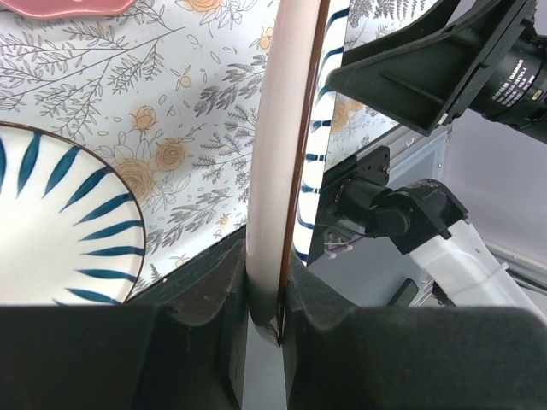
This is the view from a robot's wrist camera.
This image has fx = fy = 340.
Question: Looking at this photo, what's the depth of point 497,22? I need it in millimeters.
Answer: Maybe 194 millimeters.

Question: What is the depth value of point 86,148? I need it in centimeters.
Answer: Estimated at 23.6 centimeters.

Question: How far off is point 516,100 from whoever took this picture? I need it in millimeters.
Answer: I'd estimate 244 millimeters.

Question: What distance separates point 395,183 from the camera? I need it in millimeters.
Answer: Depth: 570 millimeters.

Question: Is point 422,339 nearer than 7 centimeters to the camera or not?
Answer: yes

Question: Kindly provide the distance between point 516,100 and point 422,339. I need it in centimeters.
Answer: Roughly 28.6 centimeters in a straight line.

